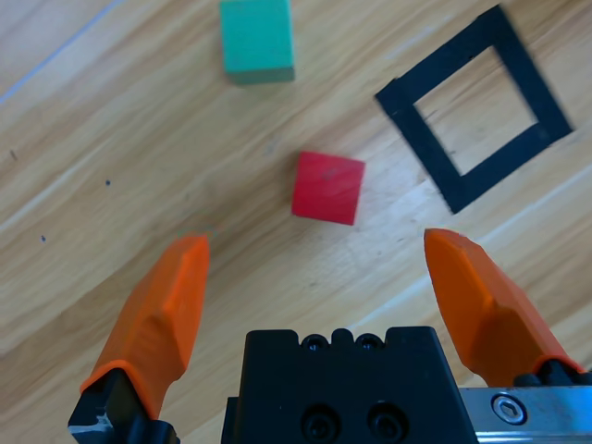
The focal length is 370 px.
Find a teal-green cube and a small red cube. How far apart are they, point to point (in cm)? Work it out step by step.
Teal-green cube: pixel (257, 43), depth ≈ 20.8 cm
Small red cube: pixel (327, 187), depth ≈ 22.2 cm
Offset across the image ≈ 9.1 cm
Depth offset = 22.2 - 20.8 = 1.4 cm
Straight-line distance = √(offset across the image² + depth offset²) = √(9.1² + 1.4²) = 9.2 cm
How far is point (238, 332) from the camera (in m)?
0.280
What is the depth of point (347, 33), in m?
0.244
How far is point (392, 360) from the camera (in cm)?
7.0
